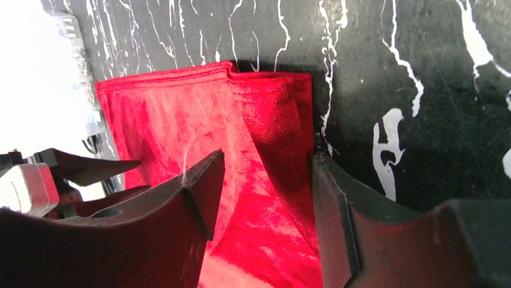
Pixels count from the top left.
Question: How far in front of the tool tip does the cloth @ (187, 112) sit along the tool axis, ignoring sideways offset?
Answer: approx. 8.4 centimetres

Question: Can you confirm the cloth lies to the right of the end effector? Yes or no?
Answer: no

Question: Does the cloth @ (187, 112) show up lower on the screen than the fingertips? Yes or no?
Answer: no

